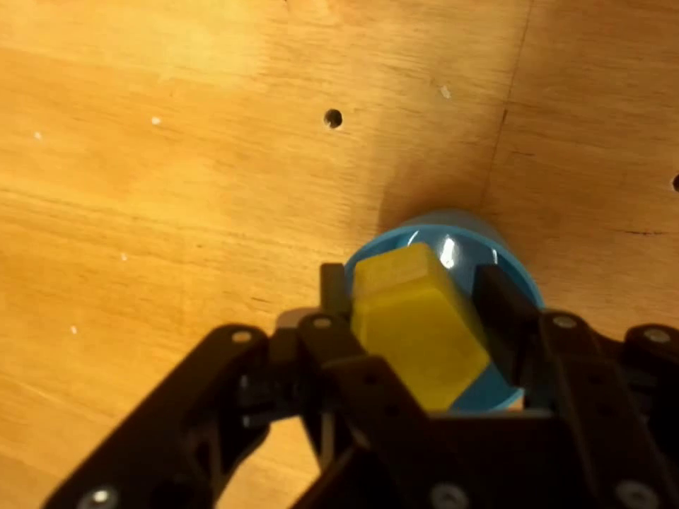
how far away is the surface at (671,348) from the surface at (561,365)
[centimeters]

3.3 centimeters

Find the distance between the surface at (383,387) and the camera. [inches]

3.7 inches

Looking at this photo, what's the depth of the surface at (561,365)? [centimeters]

10.4 centimeters

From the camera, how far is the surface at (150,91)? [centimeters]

29.2 centimeters

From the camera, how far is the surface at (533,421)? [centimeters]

9.8 centimeters

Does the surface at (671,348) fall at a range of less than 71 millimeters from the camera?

nope

